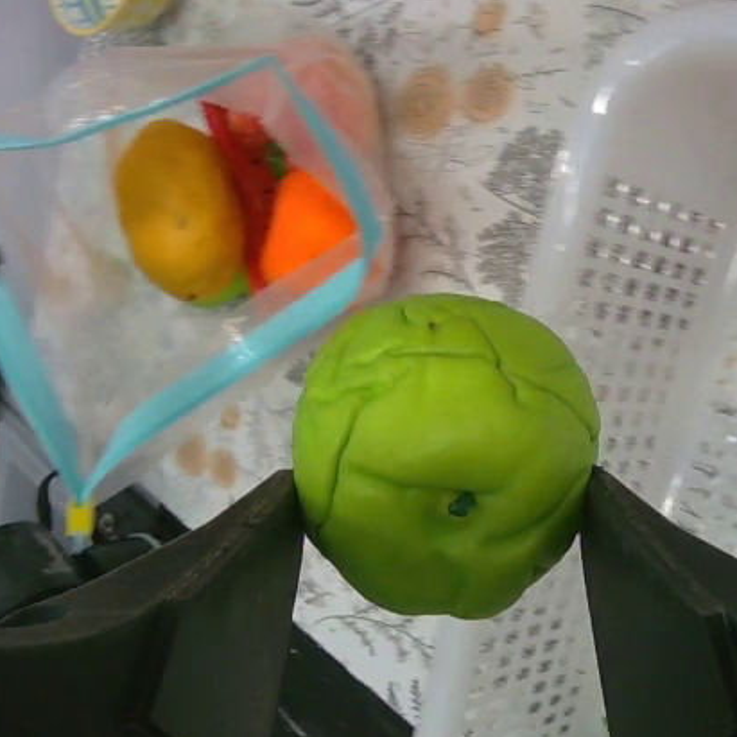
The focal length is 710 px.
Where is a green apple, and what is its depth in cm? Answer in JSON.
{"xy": [447, 454], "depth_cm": 11.9}
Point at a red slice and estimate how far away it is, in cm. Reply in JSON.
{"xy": [244, 164], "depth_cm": 37.5}
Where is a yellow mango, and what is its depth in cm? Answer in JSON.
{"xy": [182, 208], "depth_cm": 34.0}
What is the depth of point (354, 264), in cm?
24.6
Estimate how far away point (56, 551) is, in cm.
46.1
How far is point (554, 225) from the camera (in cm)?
23.3
